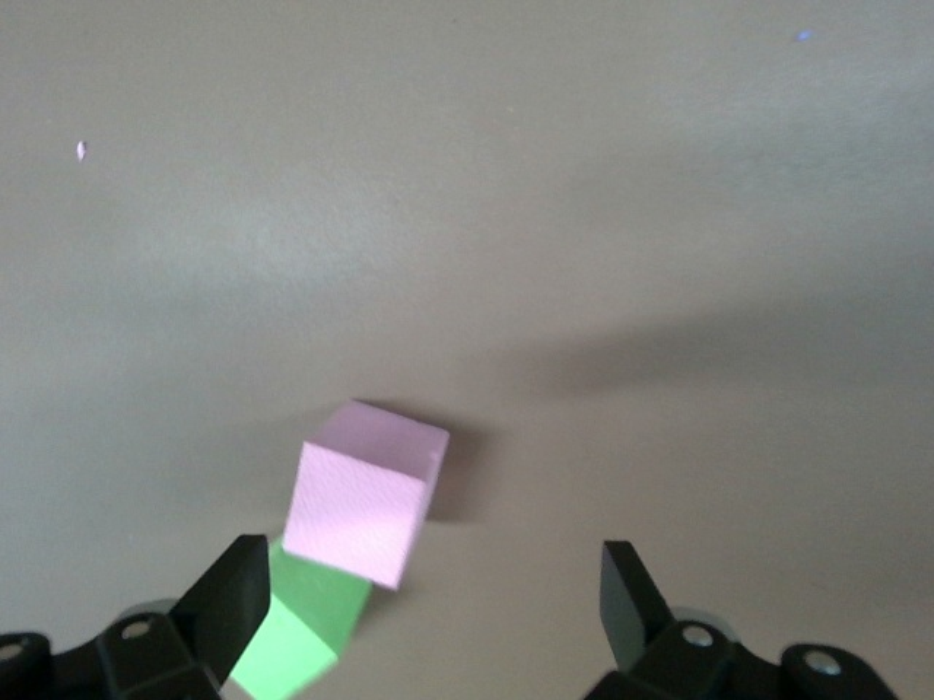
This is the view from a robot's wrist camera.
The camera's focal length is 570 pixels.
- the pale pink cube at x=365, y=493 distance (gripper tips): 10.6 cm
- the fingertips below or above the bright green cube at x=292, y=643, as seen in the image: above
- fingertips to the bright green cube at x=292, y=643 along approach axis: 12.0 cm
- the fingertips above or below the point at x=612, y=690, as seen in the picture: above
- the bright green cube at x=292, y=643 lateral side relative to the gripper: left
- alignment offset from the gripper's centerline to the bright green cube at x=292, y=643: left 8.3 cm, then down 9.9 cm
